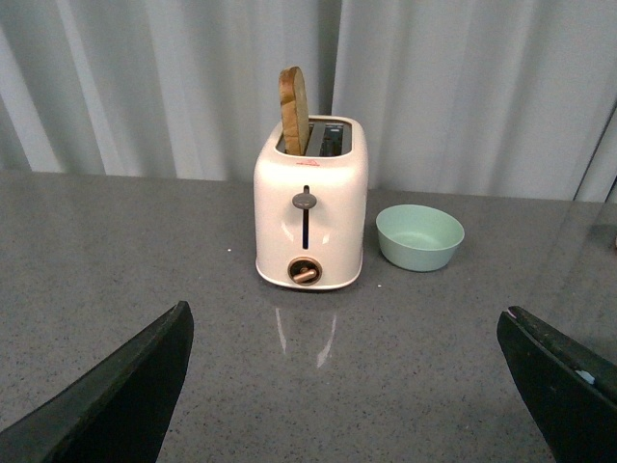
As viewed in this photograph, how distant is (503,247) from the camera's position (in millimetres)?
574

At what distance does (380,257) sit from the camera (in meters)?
0.54

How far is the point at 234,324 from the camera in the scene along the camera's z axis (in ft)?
1.41

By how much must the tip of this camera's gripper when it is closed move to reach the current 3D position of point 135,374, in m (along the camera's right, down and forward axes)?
(-0.042, 0.005, -0.029)

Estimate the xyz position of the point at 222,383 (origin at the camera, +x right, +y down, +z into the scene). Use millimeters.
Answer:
(-81, 138, 362)

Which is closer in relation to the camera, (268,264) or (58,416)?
(58,416)

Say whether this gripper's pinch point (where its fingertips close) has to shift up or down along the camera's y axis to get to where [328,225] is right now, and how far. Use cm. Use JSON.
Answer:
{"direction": "up", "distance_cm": 3.4}

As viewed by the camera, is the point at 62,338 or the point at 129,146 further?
the point at 129,146

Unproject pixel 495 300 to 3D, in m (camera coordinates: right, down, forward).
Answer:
(0.230, 0.078, 0.470)

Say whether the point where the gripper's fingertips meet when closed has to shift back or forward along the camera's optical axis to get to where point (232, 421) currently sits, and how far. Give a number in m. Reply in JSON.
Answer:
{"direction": "forward", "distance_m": 0.228}

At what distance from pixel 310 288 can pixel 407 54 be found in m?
0.41

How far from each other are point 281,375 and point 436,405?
145mm

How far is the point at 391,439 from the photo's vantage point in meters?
0.32

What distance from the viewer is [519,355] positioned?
0.301ft

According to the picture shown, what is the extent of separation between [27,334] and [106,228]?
225mm

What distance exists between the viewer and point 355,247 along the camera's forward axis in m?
0.44

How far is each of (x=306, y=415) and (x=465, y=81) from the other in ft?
1.83

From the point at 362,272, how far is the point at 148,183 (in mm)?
475

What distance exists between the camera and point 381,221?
0.55 meters

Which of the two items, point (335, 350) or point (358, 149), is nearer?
point (335, 350)

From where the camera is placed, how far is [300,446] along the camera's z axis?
1.024 feet

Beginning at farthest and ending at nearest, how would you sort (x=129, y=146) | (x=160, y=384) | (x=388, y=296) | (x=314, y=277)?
(x=129, y=146), (x=388, y=296), (x=314, y=277), (x=160, y=384)

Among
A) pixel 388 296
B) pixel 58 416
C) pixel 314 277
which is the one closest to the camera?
pixel 58 416

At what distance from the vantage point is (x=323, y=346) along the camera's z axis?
40.3cm

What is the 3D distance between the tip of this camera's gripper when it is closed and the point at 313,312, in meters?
0.35

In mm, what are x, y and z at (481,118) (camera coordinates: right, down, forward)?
(297, -203, 654)
